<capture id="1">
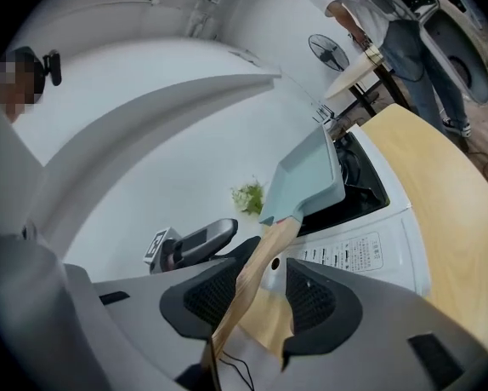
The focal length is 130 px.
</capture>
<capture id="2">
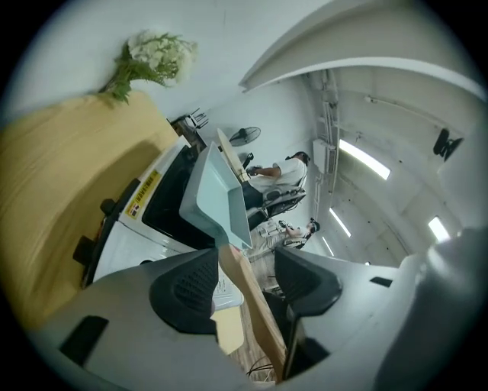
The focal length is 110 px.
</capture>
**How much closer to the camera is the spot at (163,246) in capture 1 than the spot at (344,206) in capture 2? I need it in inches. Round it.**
126 inches

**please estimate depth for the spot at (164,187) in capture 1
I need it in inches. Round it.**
17 inches

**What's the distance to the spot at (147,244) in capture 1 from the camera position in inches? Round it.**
13 inches

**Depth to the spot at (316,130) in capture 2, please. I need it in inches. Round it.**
105 inches

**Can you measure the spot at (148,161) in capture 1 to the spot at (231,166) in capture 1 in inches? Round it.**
14 inches

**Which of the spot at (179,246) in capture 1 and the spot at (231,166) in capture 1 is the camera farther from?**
The spot at (231,166) in capture 1

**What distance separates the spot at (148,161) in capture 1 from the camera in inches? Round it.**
17 inches

